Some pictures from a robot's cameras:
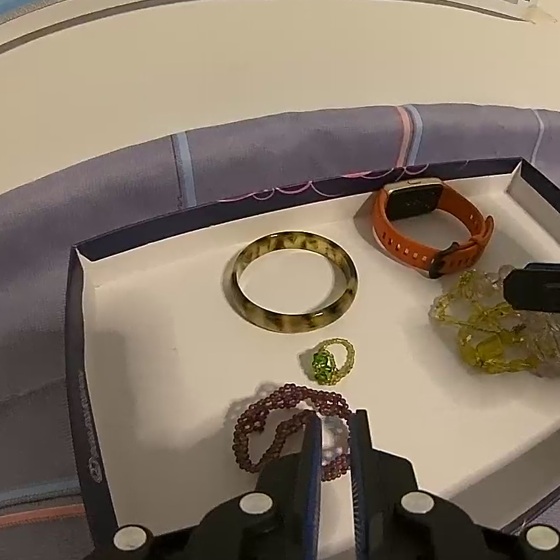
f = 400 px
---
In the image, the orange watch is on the right.
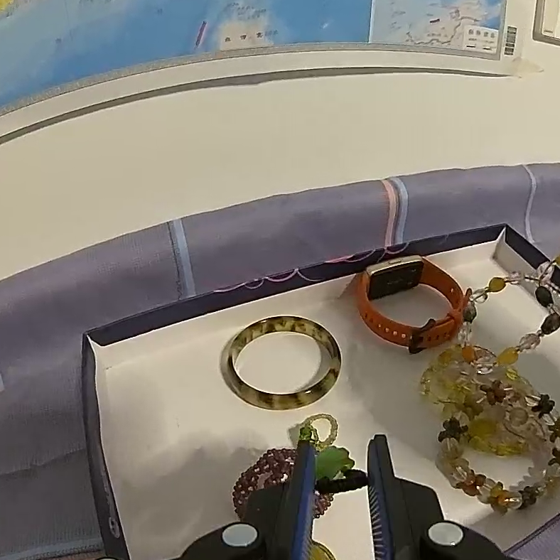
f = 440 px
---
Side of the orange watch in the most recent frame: right.
